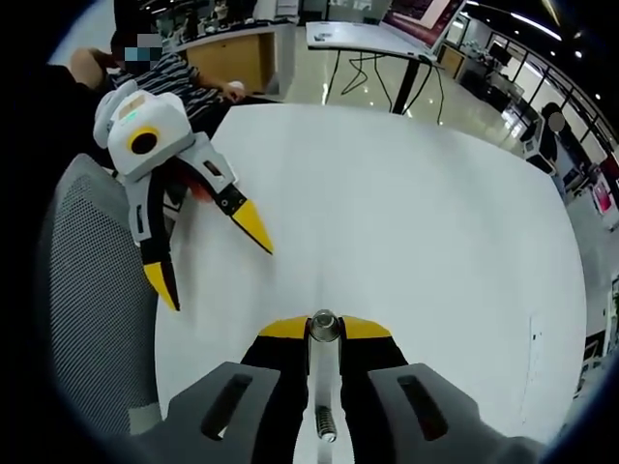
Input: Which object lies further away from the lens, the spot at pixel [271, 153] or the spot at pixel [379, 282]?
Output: spot at pixel [271, 153]
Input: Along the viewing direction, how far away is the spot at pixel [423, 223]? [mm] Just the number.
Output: 252
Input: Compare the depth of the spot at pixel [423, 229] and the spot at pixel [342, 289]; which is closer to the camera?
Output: spot at pixel [342, 289]
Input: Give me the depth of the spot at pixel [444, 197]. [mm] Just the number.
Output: 276
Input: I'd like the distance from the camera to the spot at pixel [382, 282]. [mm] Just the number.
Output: 214
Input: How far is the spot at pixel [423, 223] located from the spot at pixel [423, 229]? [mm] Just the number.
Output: 9
